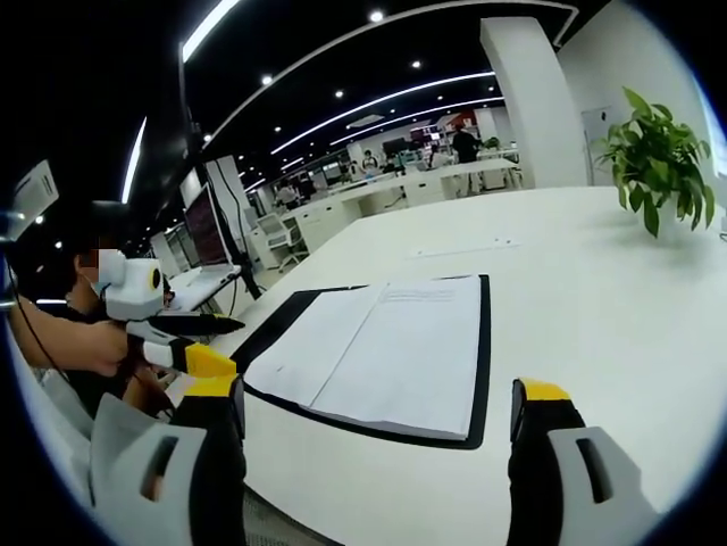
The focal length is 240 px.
1. What's the camera's distance to point (304, 173)?
536.4 centimetres
2. What's the straight distance from point (176, 345) over to point (255, 333)?
34.7 centimetres
3. Length of the straight line joining point (507, 94) and point (304, 173)?
481.2 centimetres
4. What's the distance to point (255, 333) from the camera position?
49.9 centimetres
5. Please tell me the depth of point (520, 321) as seen from the camera.
28.3 centimetres
6. Does point (359, 240) lie farther from the camera than point (176, 345)?
yep
7. Need to know how much deeper point (507, 94) is than point (558, 341).
160.8 centimetres
